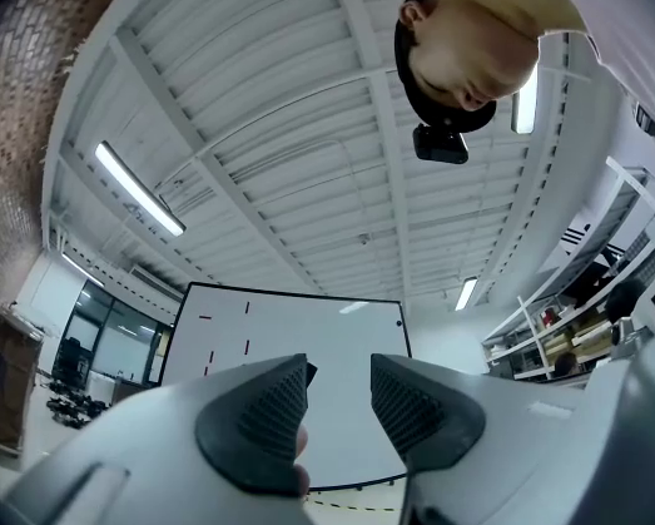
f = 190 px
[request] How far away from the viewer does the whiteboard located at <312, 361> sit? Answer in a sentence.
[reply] That's 0.80m.
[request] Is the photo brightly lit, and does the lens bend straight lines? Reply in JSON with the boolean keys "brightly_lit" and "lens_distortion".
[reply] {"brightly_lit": true, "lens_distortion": true}
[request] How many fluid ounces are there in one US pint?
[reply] 16 fluid ounces
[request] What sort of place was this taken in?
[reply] An indoor workshop or lab-like room
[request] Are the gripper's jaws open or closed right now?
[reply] The gripper is open, with a clear gap between its two jaws.
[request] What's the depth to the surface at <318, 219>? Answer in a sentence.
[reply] It's about 2.17m away.
